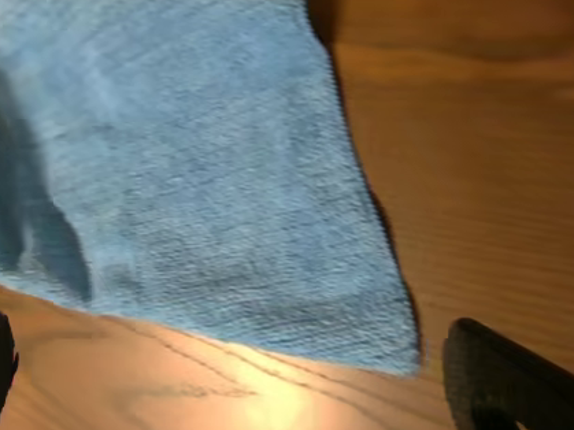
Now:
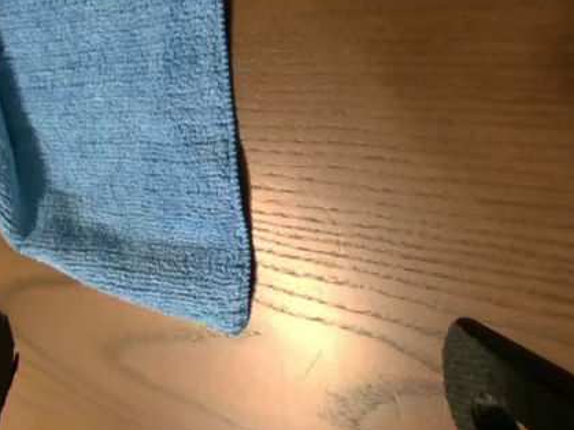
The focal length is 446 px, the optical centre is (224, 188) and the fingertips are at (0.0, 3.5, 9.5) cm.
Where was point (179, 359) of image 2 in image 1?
[182, 412]
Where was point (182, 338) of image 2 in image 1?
[187, 394]
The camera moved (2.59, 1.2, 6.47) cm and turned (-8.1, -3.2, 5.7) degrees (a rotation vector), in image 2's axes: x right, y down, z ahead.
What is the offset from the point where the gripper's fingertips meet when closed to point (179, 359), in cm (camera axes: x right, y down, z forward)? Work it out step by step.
Match in image 1: (182, 412)
Lens distortion: small
Without the rotation = (182, 412) rotated by (8.1, 3.2, -5.7) degrees = (227, 339)
Shift in x = 227 − 179 = 48 px
Pixels from centre = 227 − 224 = 3 px
Depth = (focal length × move right − pixels from centre × move ahead) ÷ shift = (446 × 2.59 − 3 × 6.47) ÷ 48 = (1155.14 − 19.41) ÷ 48 = 1135.73 ÷ 48 = 23.7 cm
Right of the camera = (x − centre x) × depth ÷ focal length = (179 − 224) × 23.7 ÷ 446 = -2.4 cm
Down from the camera = (y − centre y) × depth ÷ focal length = (359 − 188) × 23.7 ÷ 446 = 9.1 cm
From the fingertips = (right, down, depth) − fingertips = (-2.4, 9.1, 23.7) − (0.0, 3.5, 9.5) = (-2.4, 5.6, 14.2) cm
Between the fingers? no
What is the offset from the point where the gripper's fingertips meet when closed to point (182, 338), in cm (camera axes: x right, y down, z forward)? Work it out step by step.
Match in image 1: (187, 394)
Lens distortion: small
Without the rotation = (187, 394) rotated by (8.1, 3.2, -5.7) degrees = (230, 323)
Shift in x = 230 − 182 = 48 px
Pixels from centre = 230 − 224 = 6 px
Depth = (focal length × move right − pixels from centre × move ahead) ÷ shift = (446 × 2.59 − 6 × 6.47) ÷ 48 = (1155.14 − 38.82) ÷ 48 = 1116.32 ÷ 48 = 23.3 cm
Right of the camera = (x − centre x) × depth ÷ focal length = (182 − 224) × 23.3 ÷ 446 = -2.2 cm
Down from the camera = (y − centre y) × depth ÷ focal length = (338 − 188) × 23.3 ÷ 446 = 7.8 cm
From the fingertips = (right, down, depth) − fingertips = (-2.2, 7.8, 23.3) − (0.0, 3.5, 9.5) = (-2.2, 4.3, 13.8) cm
Between the fingers? no
